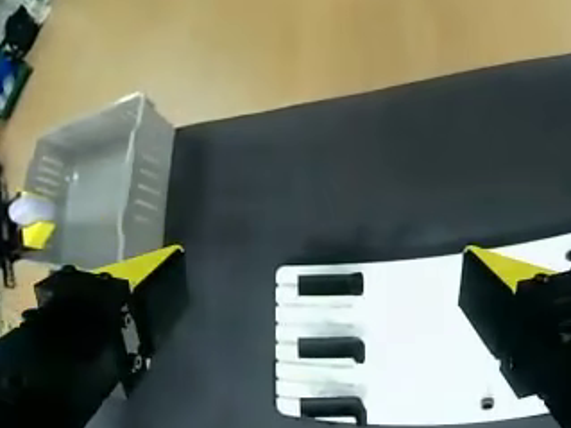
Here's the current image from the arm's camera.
the board located at (412, 355) depth ... 0.31 m.
the grey box located at (110, 178) camera range ... 0.59 m.
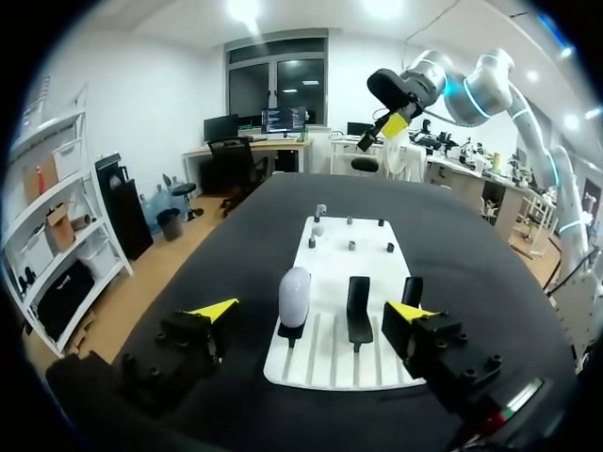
the spot at (349, 61) depth ... 1.96 m.
the case located at (295, 295) camera range ... 0.16 m.
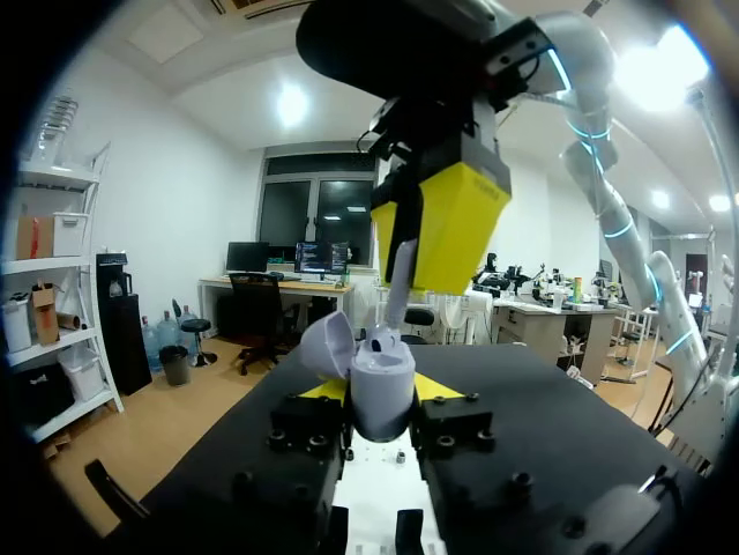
the spot at (495, 341) depth ... 1.72 m.
the spot at (367, 125) camera range ... 2.32 m.
